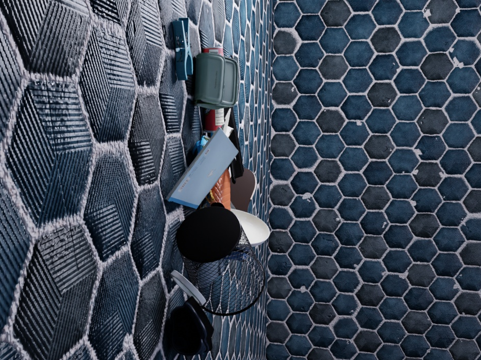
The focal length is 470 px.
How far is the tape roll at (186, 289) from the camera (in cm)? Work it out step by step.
Edge pixels: (172, 271), (204, 304)
True size across the line of sight ≈ 9.5 cm
Apparent size = sqrt((204 - 172)^2 + (304 - 271)^2) = 46 px
Distance from the camera = focal length * true size / apparent size = 470 * 9.5 / 46 = 97.1 cm
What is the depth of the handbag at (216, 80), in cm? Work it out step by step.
Edge pixels: (215, 53), (215, 109)
True size across the line of sight ≈ 13.4 cm
Apparent size = 109 - 53 = 56 px
Distance from the camera = focal length * true size / apparent size = 470 * 13.4 / 56 = 112.5 cm
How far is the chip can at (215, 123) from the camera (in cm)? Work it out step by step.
Edge pixels: (212, 47), (212, 130)
True size across the line of sight ≈ 21.6 cm
Apparent size = 130 - 47 = 83 px
Distance from the camera = focal length * true size / apparent size = 470 * 21.6 / 83 = 122.3 cm
